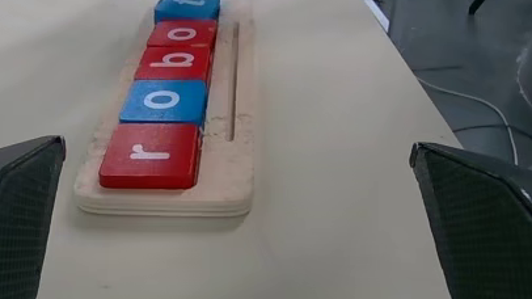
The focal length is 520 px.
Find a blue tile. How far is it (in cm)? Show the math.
Pixel: (153, 101)
Edges: (126, 100), (206, 103)
Apparent span = sqrt((206 - 126)^2 + (103 - 100)^2) = 80 px
Real span ≈ 3.3 cm
Distance from the camera = focal length * real span / apparent span = 520 * 3.3 / 80 = 21.4 cm
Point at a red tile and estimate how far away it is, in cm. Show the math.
Pixel: (147, 155)
Edges: (105, 156), (198, 156)
Apparent span = 198 - 105 = 93 px
Real span ≈ 3.2 cm
Distance from the camera = focal length * real span / apparent span = 520 * 3.2 / 93 = 17.9 cm
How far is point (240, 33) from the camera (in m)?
0.263
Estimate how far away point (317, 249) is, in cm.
15.4
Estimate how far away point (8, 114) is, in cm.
22.8
